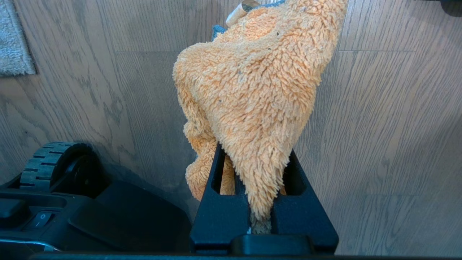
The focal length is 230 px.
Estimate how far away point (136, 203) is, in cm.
45.4
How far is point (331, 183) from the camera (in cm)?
51.5
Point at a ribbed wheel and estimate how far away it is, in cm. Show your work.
Location: (47, 165)
Edge pixels: (38, 149), (61, 175)
Apparent span = √((61 - 38)² + (175 - 149)²) = 35 px
Actual span ≈ 6.1 cm
Distance from the camera = focal length · actual span / apparent span = 230 · 6.1 / 35 = 40.1 cm
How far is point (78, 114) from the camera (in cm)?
46.1
